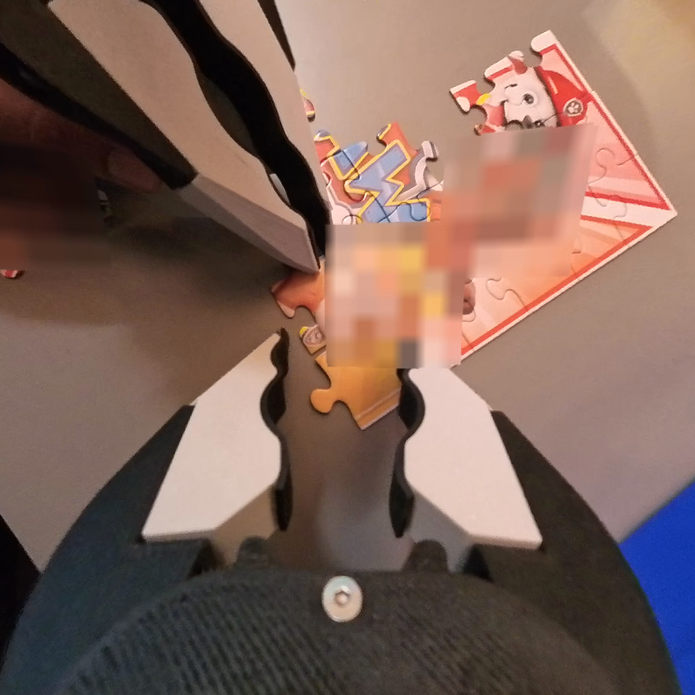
(1) is the red helmet near <561, 92> further away than 9.8 cm from cam
Yes or no?
Solution: yes
(2) Need depth of the point at <139, 295> from the camera.
Solution: ~15.4 cm
(3) Can you tell me which is farther away, the point at <356, 473> or the point at <225, 414>?
Solution: the point at <356, 473>
(4) please estimate depth for the point at <333, 605>
Solution: ~4.9 cm
(5) What is the depth value of the point at <526, 464>?
Solution: ~7.5 cm
(6) Please tell me the depth of the point at <293, 139> as seen from the camera.
Solution: ~12.7 cm
